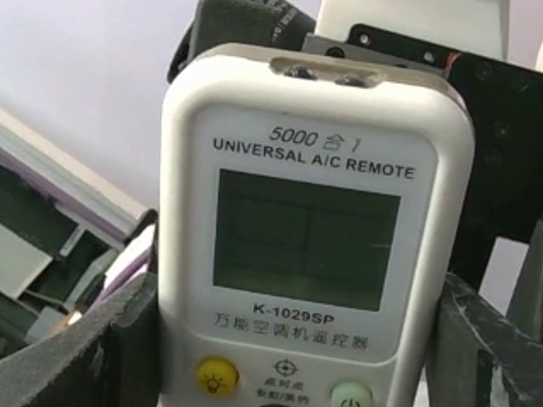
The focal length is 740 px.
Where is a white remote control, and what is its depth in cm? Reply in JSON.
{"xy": [315, 145], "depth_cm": 11.2}
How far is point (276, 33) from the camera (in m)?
0.201
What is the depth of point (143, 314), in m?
0.123
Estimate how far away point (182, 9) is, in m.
0.740
